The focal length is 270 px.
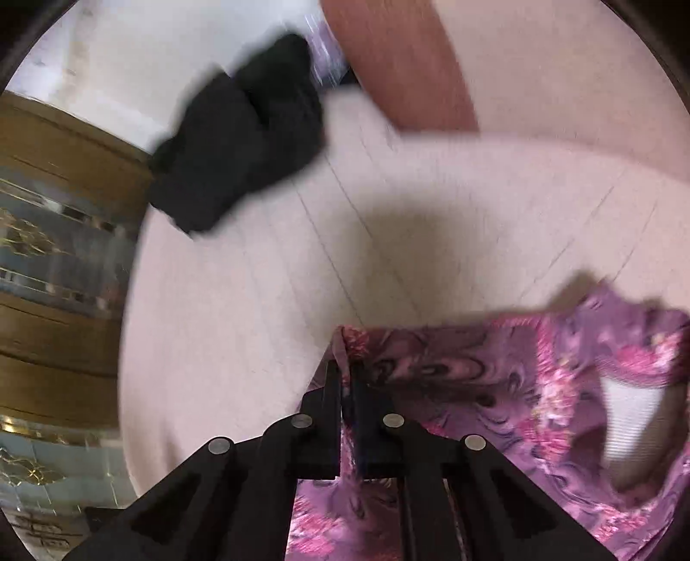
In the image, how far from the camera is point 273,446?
0.06 meters

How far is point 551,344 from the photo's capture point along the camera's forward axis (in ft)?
0.31

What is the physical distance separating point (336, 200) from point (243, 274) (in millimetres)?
110

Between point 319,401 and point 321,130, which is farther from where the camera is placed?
point 321,130

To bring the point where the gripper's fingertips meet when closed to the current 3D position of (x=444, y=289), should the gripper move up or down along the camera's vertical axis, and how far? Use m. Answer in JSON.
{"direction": "up", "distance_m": 0.040}

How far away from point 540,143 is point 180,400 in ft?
1.45

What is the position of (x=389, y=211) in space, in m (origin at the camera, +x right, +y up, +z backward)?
(0.036, 0.060, -0.181)

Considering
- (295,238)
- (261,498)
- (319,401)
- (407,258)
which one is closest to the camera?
(261,498)

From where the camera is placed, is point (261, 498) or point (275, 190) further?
point (275, 190)

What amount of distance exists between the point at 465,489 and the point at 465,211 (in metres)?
0.16

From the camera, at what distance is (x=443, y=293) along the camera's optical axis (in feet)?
0.49

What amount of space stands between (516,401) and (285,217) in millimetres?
221

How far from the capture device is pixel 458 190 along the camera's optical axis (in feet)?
0.53

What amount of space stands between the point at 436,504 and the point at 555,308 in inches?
5.09

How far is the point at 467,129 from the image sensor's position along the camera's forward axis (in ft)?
0.54

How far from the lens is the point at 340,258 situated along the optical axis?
19.1 centimetres

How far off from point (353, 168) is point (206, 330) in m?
0.21

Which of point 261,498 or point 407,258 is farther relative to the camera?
point 407,258

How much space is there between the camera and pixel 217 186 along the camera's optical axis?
0.21 metres

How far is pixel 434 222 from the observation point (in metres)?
0.16

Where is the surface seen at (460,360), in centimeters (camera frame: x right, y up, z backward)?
(6.0, -3.2, -11.9)

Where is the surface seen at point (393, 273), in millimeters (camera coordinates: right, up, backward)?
(35, 14, -168)

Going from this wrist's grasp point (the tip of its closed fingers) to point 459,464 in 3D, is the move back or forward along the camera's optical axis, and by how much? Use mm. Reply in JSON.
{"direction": "back", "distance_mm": 68}

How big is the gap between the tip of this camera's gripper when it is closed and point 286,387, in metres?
0.08

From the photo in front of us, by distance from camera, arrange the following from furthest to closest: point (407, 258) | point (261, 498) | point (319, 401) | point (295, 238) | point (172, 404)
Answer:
point (172, 404) > point (295, 238) > point (407, 258) > point (319, 401) > point (261, 498)

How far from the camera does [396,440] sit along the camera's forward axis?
70 mm

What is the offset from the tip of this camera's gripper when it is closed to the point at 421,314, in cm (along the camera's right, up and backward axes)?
(4.8, 2.5, -2.4)
